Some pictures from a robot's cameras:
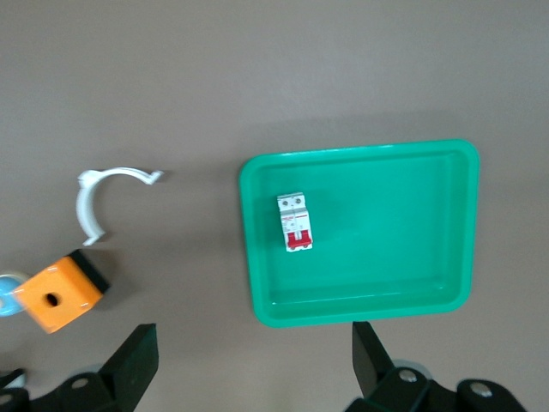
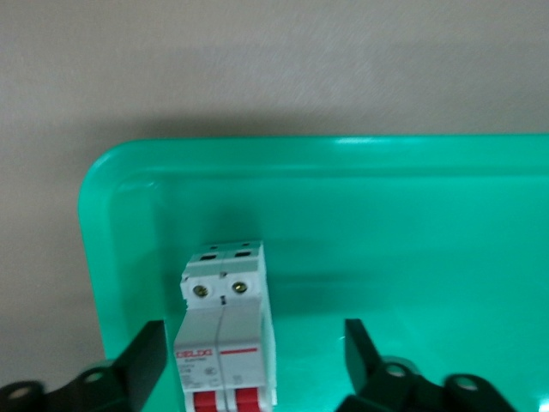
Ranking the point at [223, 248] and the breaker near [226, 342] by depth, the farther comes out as the point at [223, 248].
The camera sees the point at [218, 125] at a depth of 17.0 centimeters.
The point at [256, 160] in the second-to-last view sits 44.8 centimeters from the camera.
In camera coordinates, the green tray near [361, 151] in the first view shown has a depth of 45.1 centimeters.
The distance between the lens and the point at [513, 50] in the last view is 15.9 centimeters.
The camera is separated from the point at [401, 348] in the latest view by 20.8 centimeters.
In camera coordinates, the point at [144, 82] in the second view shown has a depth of 16.3 centimeters.
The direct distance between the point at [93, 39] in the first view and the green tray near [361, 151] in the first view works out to 38.3 centimeters.
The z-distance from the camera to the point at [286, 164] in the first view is 47.2 centimeters.
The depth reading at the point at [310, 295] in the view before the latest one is 52.6 centimeters.
